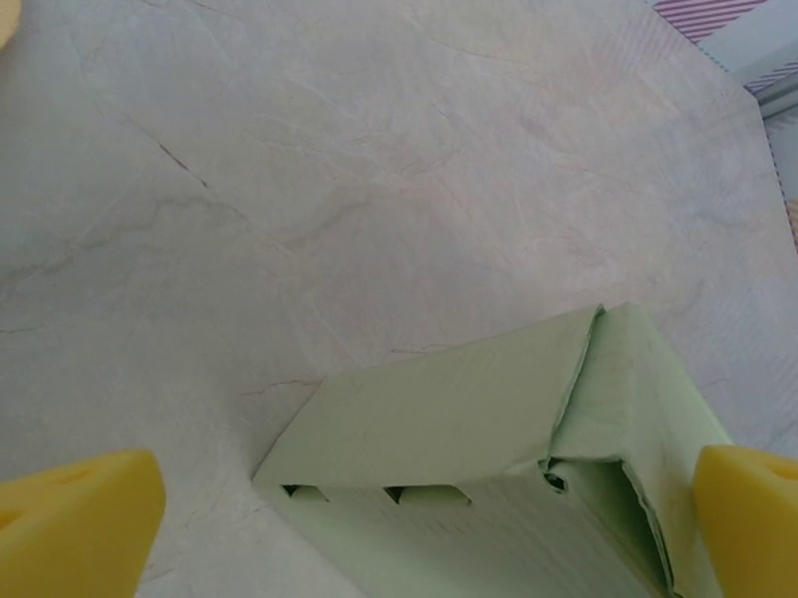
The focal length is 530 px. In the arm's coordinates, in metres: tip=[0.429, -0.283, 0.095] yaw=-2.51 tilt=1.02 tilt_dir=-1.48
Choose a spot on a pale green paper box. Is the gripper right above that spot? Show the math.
Pale green paper box: at (455, 424)
Where the gripper would land: (424, 477)
Error right in the picture: about 0.007 m
Error up in the picture: about 0.010 m
Picture right, in the arm's axes = (cos(yaw), sin(yaw)) = (cos(-2.51), sin(-2.51)) = (-0.807, -0.590)
Picture up, in the arm's axes = (-sin(yaw), cos(yaw)) = (0.590, -0.807)
Move = error right * picture right + error up * picture up = 0.007 * (-0.807, -0.590) + 0.010 * (0.590, -0.807) = (0.000, -0.012) m
New position = tip + move = (0.429, -0.283) + (0.000, -0.012) = (0.429, -0.295) m
Length of the move = sqrt(0.000^2 + (-0.012)^2) = 0.012 m
Lined up (within 0.02 m)? 0.012 < 0.02, so yes
